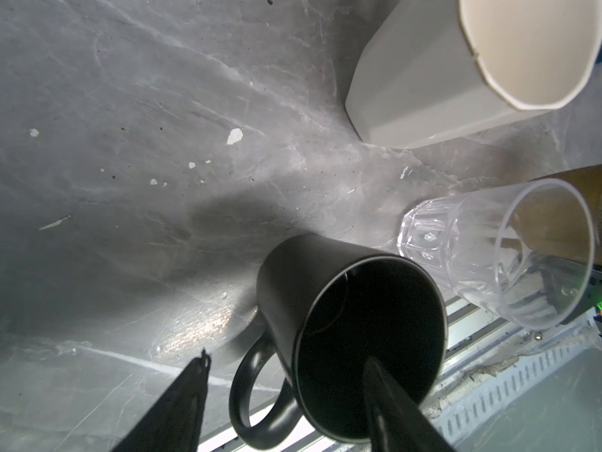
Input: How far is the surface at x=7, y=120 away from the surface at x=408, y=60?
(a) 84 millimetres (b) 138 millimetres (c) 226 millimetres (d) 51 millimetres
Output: (c)
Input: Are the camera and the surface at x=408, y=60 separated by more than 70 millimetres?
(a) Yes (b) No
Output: (a)
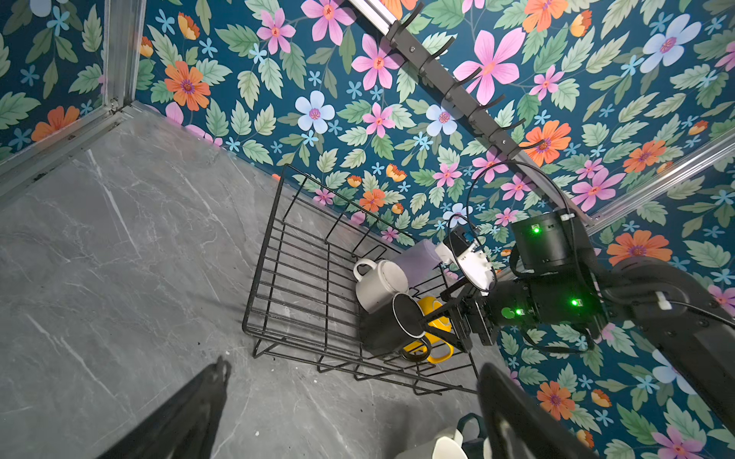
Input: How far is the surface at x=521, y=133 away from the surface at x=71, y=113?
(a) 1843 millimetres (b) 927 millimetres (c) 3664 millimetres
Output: (b)
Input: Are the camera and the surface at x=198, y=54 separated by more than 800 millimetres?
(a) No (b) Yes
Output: (a)
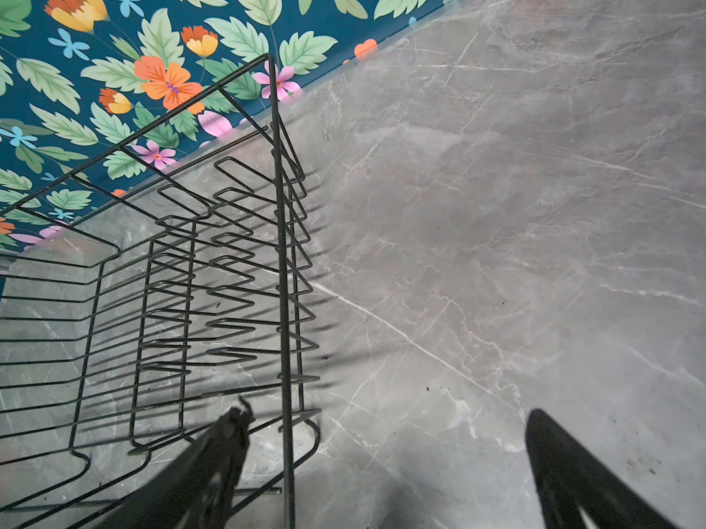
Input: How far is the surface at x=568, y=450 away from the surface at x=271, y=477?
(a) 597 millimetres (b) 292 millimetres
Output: (b)
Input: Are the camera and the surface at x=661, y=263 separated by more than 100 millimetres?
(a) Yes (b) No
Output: (a)
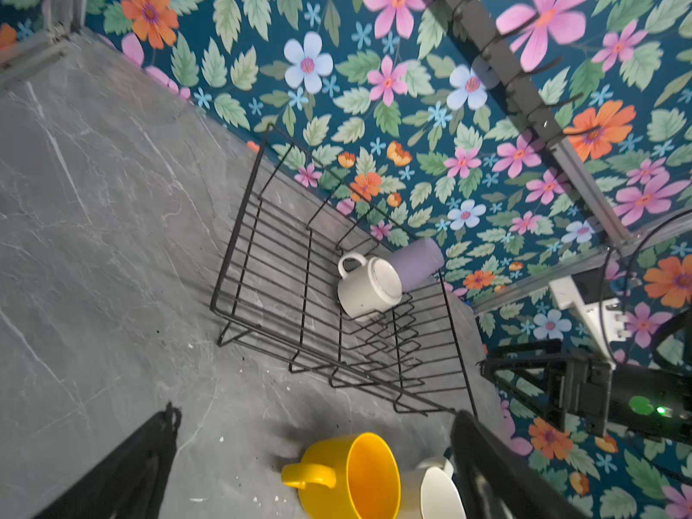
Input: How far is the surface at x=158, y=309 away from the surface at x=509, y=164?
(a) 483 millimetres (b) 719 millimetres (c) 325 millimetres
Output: (b)
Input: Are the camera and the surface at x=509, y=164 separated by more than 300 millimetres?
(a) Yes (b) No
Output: (a)
